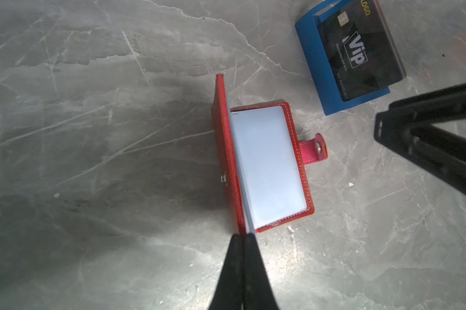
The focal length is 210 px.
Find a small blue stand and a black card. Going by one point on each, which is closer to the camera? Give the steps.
Small blue stand: at (306, 25), depth ≈ 22.4 cm
Black card: at (362, 53), depth ≈ 20.0 cm
Depths: 20.0 < 22.4
Closer to the camera: black card
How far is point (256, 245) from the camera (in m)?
0.08
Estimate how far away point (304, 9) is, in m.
0.25
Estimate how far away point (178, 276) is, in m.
0.15
